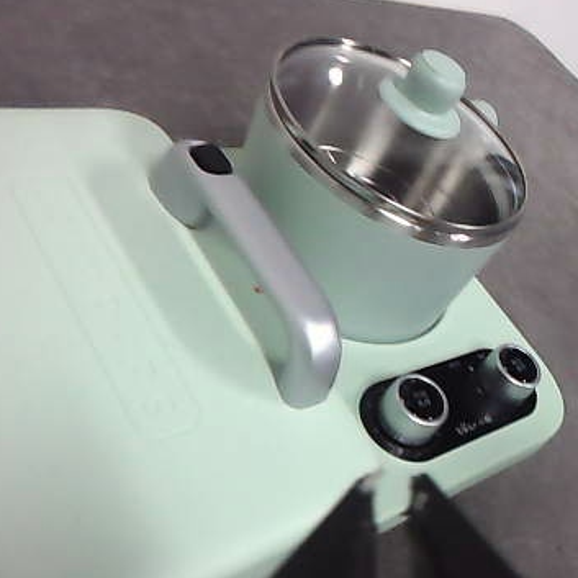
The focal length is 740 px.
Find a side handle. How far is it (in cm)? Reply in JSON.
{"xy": [197, 185], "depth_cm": 33.4}
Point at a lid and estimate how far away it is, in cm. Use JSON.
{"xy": [383, 125], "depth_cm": 39.0}
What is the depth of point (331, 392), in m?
0.336
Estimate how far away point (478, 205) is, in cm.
42.0
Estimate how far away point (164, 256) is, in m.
0.343
